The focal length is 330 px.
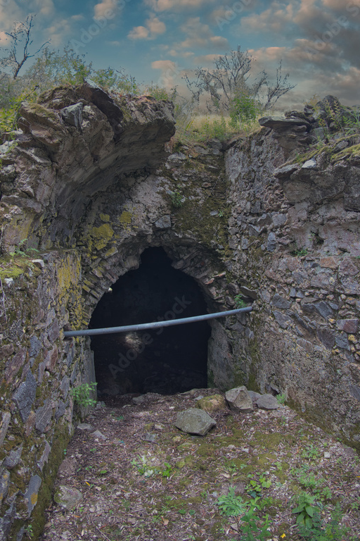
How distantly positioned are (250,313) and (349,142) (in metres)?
2.96

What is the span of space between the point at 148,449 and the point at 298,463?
1.68m

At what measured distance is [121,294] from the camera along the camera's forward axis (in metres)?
9.82

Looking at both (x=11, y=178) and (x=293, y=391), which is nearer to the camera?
(x=11, y=178)

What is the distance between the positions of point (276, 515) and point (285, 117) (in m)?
4.70

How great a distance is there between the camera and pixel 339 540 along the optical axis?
2751 mm

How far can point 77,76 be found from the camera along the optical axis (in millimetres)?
4015

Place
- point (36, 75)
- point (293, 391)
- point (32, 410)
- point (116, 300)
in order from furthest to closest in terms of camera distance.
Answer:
point (116, 300), point (36, 75), point (293, 391), point (32, 410)

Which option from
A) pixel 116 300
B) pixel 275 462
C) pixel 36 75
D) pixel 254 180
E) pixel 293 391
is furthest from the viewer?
pixel 116 300

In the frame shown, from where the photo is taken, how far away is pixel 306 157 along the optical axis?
4.23m

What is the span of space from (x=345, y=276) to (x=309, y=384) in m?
1.46

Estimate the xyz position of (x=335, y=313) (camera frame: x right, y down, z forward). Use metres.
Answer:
(1.83, 0.48, 3.86)

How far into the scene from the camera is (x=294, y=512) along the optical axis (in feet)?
9.91

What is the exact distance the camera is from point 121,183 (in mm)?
5655

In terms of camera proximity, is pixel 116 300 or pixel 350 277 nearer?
pixel 350 277

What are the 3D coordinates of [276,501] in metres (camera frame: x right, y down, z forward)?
(0.90, 2.13, 3.18)

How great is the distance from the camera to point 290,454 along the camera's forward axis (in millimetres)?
3700

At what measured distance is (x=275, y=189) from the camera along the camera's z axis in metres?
4.85

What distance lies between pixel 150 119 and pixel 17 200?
6.93 ft

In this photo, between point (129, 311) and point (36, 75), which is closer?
point (36, 75)

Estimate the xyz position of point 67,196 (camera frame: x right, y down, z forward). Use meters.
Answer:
(-1.52, -1.00, 4.31)

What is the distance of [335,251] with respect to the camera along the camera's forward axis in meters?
3.99

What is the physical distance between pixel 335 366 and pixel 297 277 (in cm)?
119
